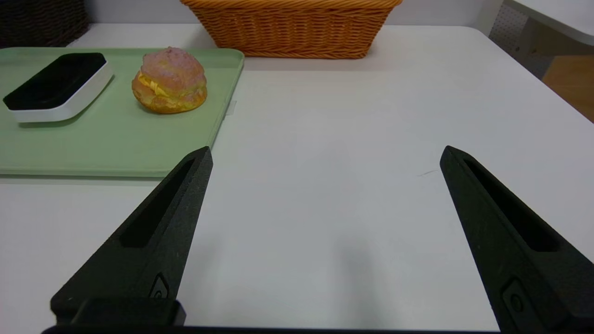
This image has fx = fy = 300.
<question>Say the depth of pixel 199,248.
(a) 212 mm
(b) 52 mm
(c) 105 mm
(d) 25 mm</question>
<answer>(a)</answer>
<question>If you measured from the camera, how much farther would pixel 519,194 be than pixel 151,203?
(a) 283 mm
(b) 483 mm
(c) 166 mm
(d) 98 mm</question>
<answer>(c)</answer>
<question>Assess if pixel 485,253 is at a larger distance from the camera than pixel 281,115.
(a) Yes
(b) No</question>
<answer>(b)</answer>
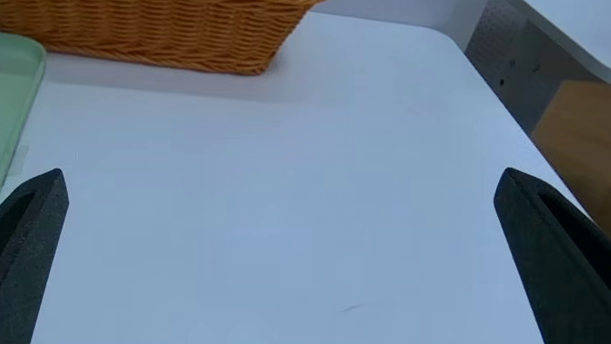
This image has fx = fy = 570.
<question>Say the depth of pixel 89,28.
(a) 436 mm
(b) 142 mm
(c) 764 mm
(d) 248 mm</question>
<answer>(a)</answer>
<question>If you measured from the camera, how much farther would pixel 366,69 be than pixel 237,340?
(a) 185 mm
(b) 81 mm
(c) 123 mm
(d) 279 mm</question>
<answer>(d)</answer>
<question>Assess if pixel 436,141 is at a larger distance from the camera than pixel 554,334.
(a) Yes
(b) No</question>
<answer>(a)</answer>
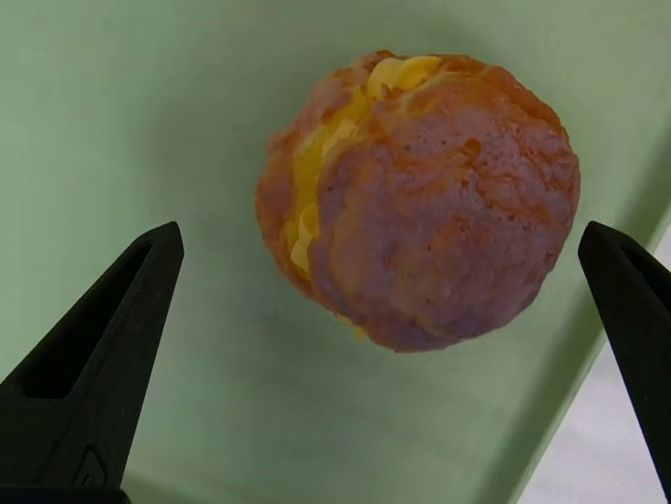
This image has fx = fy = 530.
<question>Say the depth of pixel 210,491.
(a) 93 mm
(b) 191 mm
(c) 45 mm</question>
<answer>(b)</answer>
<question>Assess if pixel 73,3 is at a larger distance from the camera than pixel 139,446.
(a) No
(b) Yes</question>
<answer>(a)</answer>
